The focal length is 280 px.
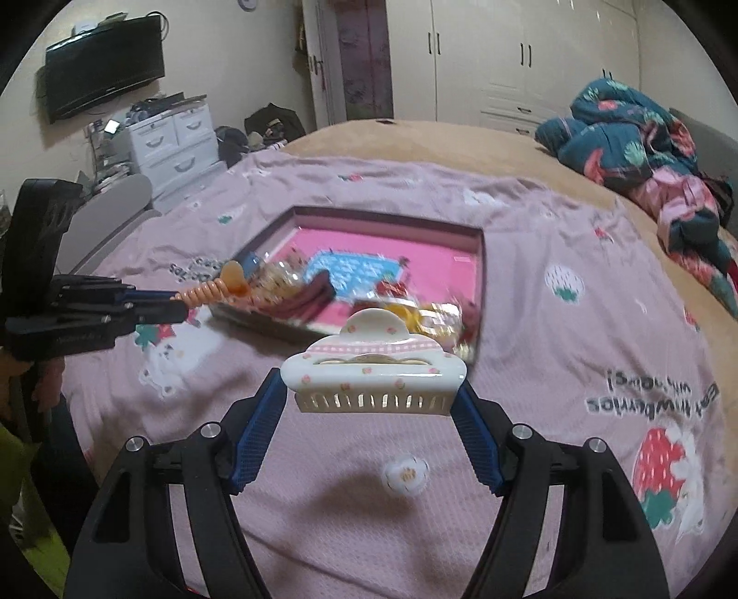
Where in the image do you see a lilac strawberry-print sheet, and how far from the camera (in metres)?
(577, 323), 0.259 metres

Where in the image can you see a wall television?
[102, 83]

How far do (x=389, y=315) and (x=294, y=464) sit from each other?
0.500ft

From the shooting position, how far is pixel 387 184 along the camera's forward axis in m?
0.548

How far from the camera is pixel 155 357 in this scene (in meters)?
0.263

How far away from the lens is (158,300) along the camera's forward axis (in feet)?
0.541

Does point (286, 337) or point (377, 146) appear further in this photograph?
point (377, 146)

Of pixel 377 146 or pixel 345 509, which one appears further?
pixel 377 146

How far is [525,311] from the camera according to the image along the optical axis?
0.281m

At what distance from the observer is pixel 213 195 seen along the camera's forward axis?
0.584 meters

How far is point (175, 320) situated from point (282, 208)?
36.9 centimetres

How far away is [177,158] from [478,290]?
5.163 feet

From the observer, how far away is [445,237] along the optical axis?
1.268 ft

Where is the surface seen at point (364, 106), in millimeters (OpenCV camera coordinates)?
(-25, -2484, 2949)

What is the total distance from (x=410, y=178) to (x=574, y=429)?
54.3 cm

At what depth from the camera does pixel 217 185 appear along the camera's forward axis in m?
0.635

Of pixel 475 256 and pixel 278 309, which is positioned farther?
pixel 475 256

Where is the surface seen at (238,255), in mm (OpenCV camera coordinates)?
(-172, -64, 349)

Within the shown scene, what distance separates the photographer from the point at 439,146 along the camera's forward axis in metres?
0.885
